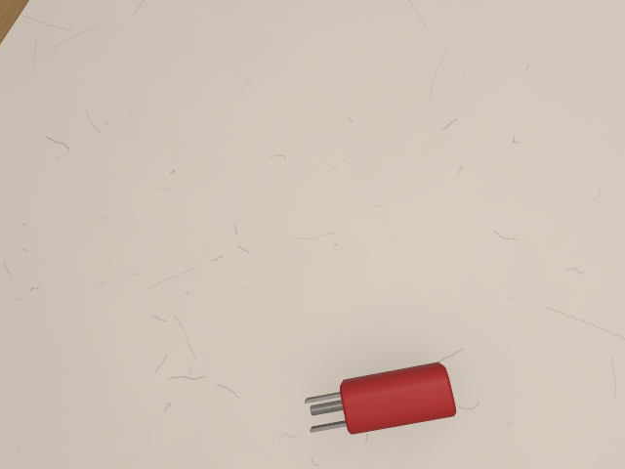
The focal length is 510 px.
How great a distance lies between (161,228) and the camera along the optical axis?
27.5cm

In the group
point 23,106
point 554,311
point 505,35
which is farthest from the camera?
point 23,106

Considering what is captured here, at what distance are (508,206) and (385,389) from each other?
109mm

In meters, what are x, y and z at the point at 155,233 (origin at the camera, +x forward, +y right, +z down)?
(0.275, -0.084, -0.001)

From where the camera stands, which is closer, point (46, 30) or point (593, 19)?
point (593, 19)

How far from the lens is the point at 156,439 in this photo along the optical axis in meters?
0.257

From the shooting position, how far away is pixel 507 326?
246 millimetres

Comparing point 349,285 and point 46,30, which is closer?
point 349,285

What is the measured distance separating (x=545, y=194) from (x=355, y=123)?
0.102 meters

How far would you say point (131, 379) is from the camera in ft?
0.865

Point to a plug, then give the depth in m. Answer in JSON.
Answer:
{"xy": [389, 400], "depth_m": 0.221}

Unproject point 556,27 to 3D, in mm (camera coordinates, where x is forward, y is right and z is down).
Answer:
(266, 126, -107)

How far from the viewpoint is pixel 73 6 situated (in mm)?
303

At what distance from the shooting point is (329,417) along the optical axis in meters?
0.249

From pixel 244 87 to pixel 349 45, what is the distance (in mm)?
61

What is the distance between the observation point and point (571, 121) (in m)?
0.257

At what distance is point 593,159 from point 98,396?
0.278 metres

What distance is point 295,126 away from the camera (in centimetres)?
27.4
